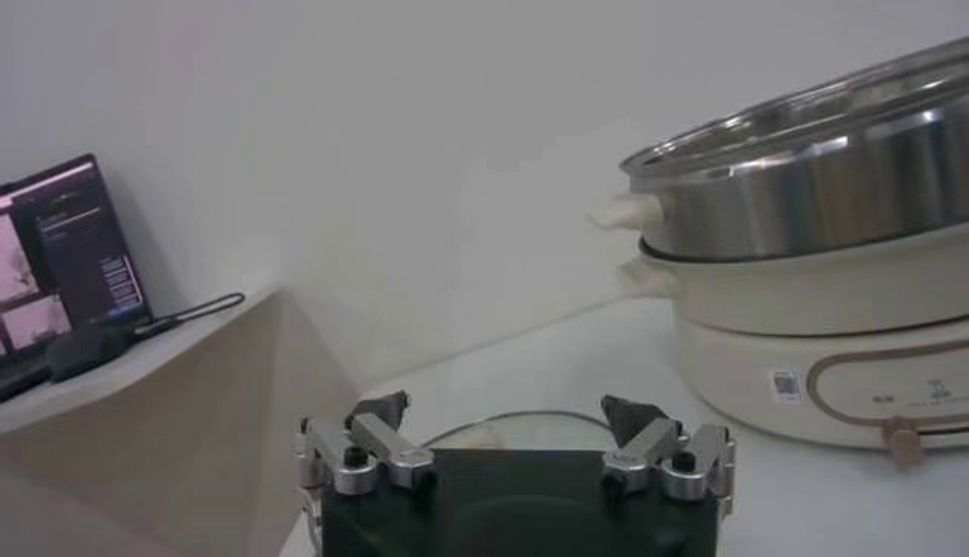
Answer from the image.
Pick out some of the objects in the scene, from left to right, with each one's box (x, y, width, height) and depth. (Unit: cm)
black laptop: [0, 154, 151, 247], 73.1 cm
white electric steamer pot: [592, 39, 377, 424], 29.3 cm

